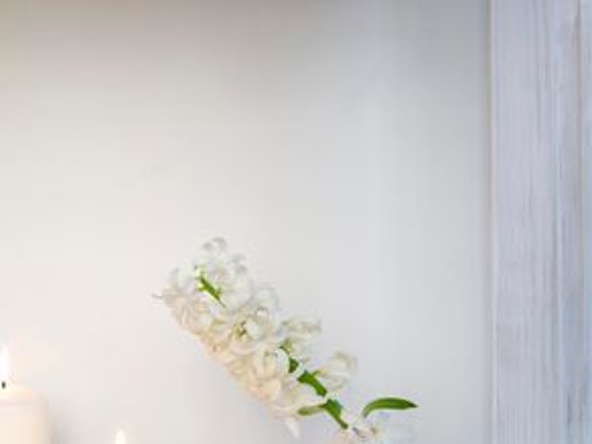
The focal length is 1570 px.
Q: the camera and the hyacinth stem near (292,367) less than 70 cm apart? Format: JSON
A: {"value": false}
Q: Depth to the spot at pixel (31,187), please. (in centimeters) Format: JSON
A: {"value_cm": 119.1}
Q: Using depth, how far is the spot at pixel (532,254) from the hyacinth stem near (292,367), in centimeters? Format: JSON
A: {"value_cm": 21.5}
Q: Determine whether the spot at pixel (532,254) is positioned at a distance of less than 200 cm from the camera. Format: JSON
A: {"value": true}
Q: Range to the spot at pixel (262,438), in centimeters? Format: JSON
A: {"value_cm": 118.3}
